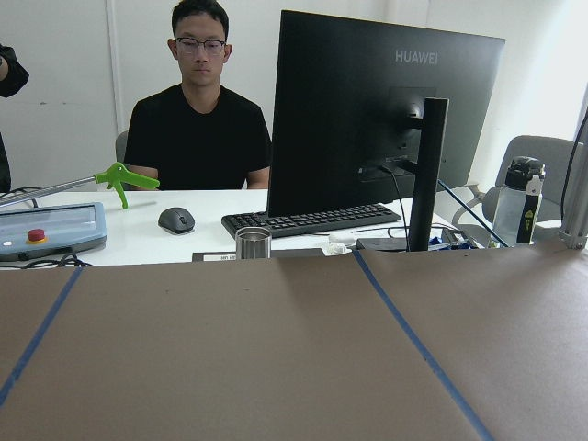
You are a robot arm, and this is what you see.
### To avoid crossing, the arm entering from the image's left edge should take which object, the black monitor or the mouse?
The mouse.

### If you reflected this image in a mirror held along its side edge, would the reflection show the mouse to the right or left of the black monitor?
Right.

### A gripper starting at the camera moves straight at a fixed speed. Which of the black monitor or the mouse takes less time to reach?
The black monitor.

